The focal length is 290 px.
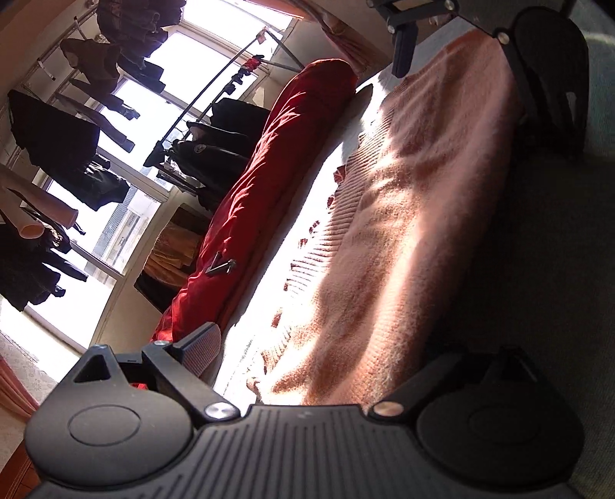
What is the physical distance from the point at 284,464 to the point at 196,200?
2.13 meters

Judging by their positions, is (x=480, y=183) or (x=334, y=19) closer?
(x=480, y=183)

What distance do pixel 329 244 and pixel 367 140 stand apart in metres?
0.17

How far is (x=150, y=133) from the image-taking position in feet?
6.81

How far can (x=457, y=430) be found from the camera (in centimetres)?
4.8

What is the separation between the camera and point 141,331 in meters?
2.01

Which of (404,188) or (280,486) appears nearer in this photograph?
(280,486)

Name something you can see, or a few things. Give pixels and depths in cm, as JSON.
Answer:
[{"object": "pink knit sweater", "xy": [403, 215], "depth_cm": 20.9}]

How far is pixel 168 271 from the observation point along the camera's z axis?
1582 mm

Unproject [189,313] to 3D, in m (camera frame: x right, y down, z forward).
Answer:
(-0.282, 0.132, 0.656)

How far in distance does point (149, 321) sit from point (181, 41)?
2743 millimetres

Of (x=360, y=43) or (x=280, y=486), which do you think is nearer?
(x=280, y=486)

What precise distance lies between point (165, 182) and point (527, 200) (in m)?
2.51

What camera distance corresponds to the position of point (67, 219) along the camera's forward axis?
1293 millimetres

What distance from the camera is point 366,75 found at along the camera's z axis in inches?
70.40

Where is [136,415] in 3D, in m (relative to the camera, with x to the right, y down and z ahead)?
(-0.040, 0.037, 0.052)

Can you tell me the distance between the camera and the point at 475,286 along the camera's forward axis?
0.14 m

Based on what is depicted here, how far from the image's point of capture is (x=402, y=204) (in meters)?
0.21
